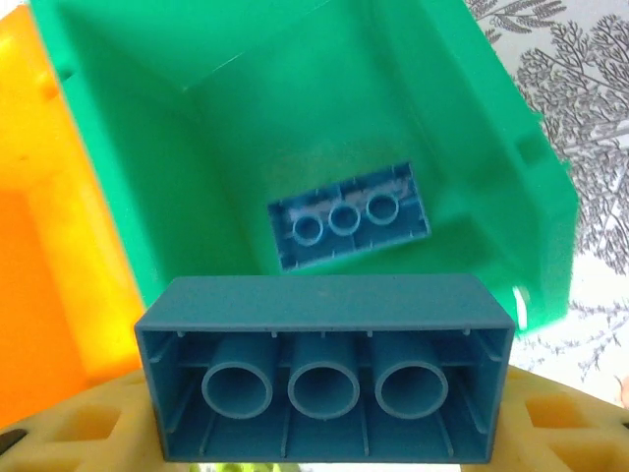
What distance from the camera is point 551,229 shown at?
10.0cm

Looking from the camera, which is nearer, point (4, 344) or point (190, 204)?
point (190, 204)

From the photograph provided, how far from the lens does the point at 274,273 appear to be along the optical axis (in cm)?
18.8

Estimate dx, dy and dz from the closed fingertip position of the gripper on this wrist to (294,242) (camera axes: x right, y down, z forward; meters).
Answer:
(-0.011, -0.033, 0.072)

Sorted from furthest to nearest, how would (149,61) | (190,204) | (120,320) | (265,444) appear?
1. (120,320)
2. (149,61)
3. (190,204)
4. (265,444)

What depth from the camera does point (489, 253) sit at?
164mm

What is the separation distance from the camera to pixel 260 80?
7.58 inches

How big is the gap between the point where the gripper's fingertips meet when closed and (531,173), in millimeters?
73

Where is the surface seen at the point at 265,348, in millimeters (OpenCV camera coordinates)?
(-10, 22, 75)

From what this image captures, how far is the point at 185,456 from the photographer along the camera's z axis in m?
0.073

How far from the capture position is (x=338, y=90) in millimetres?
184

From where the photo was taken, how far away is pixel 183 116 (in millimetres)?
186

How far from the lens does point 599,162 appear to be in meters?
0.159

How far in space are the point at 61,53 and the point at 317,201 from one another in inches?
4.06

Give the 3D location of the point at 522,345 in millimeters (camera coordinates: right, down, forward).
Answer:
(89, 48, 165)

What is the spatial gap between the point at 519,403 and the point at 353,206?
0.099 m

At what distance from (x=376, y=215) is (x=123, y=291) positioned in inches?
5.77

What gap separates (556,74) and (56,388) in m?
0.280

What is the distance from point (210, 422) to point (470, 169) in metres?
0.117

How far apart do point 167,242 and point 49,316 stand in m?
0.135

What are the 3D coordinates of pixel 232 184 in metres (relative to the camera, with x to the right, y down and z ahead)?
(-0.043, -0.026, 0.194)

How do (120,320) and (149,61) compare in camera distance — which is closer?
(149,61)

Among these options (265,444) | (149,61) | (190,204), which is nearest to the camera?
(265,444)

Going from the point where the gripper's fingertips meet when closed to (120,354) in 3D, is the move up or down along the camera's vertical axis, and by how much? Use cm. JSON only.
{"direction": "down", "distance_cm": 3.0}

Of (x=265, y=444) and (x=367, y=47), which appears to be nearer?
(x=265, y=444)

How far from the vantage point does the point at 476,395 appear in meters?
0.073

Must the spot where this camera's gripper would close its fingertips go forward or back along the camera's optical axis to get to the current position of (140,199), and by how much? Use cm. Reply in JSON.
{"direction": "forward", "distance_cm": 2.7}
